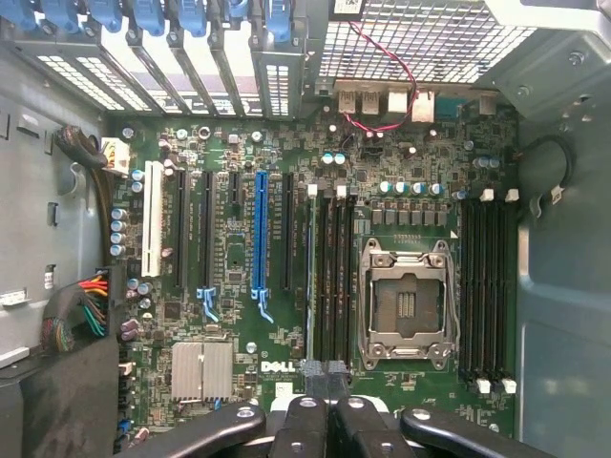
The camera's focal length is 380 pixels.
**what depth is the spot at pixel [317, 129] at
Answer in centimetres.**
It's roughly 30.1 cm from the lens.

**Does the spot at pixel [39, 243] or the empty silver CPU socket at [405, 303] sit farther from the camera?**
The more distant is the empty silver CPU socket at [405, 303].

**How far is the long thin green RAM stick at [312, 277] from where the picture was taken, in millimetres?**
Maybe 270 mm.

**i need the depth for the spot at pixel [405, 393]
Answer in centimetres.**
29.9 cm.

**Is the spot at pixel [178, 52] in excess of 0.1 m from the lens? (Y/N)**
Y

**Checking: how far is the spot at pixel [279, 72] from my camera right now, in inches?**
Close to 8.4 in.

